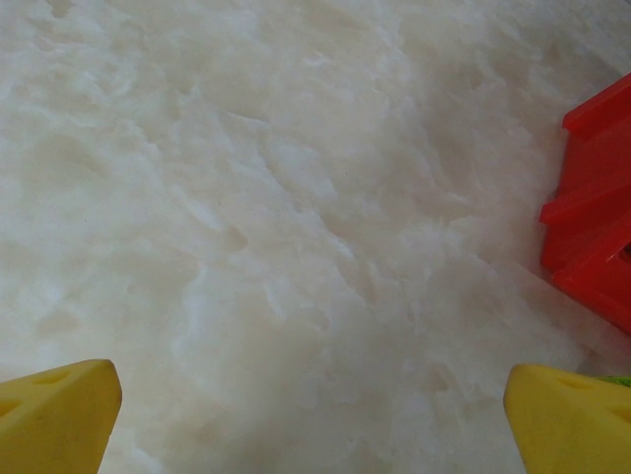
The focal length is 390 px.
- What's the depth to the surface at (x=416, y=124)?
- Depth: 243mm.
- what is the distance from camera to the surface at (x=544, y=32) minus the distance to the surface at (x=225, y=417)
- I'd say 166mm.
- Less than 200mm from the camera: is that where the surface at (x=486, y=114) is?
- No
